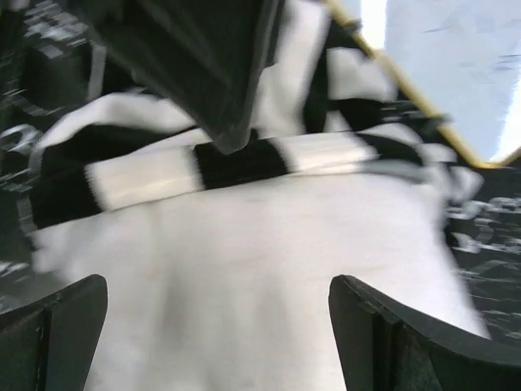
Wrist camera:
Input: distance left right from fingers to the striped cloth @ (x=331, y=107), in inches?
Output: From here, 4.4 in right.
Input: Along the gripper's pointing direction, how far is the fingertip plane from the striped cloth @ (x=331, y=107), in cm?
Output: Approx. 28.7 cm.
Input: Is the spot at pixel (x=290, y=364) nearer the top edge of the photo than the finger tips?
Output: No.
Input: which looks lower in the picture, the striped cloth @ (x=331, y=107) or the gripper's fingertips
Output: In the picture, the gripper's fingertips appear lower than the striped cloth @ (x=331, y=107).
